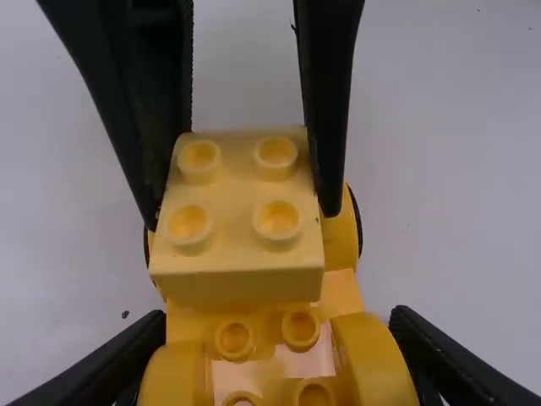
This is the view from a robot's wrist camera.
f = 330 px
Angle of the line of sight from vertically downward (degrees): 34
